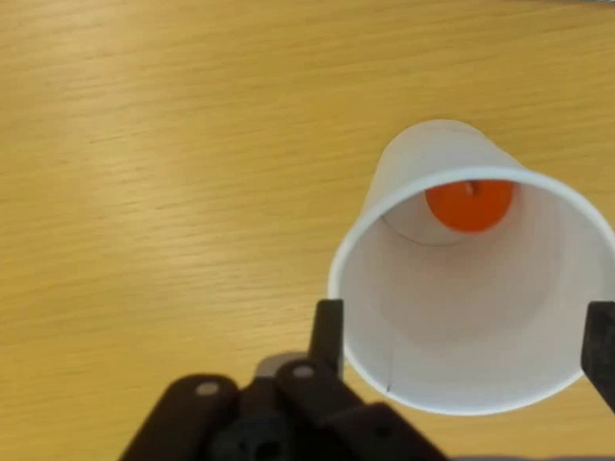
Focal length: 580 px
Looking at this photo, what's the depth of the spot at <593, 397>? [cm] Tell me briefly.
Answer: About 31.2 cm from the camera.
How far from the camera would you say the cup @ <476, 335> is? [cm] Tell me briefly.
Answer: Around 21.9 cm.
Need to know if the spot at <112, 68> is further from the camera than the spot at <236, 413>. True or false?
Answer: True.
which is nearer, the spot at <238, 452> or the spot at <258, 104>
Tell me briefly.
Answer: That's the spot at <238, 452>.
Please tell me the depth of the spot at <144, 41> as seen from the camera. [cm] Tell me briefly.
Answer: Somewhere near 25.4 cm.
Report the depth value at the spot at <523, 328>. [cm] Tell me briefly.
Answer: It's 21.0 cm away.
